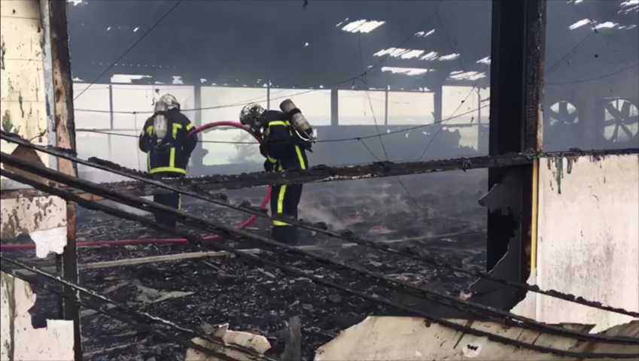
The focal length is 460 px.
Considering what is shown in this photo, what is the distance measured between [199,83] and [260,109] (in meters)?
16.2

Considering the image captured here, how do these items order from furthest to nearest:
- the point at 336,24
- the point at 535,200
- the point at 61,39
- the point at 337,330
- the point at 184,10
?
the point at 336,24 → the point at 184,10 → the point at 337,330 → the point at 535,200 → the point at 61,39

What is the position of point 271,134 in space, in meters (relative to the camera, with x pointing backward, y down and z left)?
(-5.60, -0.56, 0.59)

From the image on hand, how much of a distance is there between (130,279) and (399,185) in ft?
36.7

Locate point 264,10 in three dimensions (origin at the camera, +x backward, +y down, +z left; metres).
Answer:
(-12.84, -4.74, 1.54)

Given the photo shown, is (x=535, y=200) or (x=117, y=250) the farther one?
(x=117, y=250)

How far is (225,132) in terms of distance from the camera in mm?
25469

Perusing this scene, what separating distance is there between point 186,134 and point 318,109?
22025mm

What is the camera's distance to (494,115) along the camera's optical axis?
287 centimetres

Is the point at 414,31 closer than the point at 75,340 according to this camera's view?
No

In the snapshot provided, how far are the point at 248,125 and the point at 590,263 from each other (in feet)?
14.6

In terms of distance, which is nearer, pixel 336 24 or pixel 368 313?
pixel 368 313

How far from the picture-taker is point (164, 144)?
20.3 ft

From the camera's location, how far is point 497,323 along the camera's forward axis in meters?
2.49

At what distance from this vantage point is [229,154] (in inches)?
989

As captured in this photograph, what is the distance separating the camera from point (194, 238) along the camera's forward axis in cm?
161

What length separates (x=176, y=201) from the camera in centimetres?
617

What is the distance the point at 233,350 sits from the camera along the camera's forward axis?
6.13 feet

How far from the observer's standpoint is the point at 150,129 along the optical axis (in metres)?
6.30

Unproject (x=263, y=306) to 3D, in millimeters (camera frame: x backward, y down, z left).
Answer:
(-3939, 1082, 478)

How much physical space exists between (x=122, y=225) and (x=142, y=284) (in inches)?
143

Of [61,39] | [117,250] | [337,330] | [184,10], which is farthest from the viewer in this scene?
[184,10]

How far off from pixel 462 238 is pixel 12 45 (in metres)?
6.48
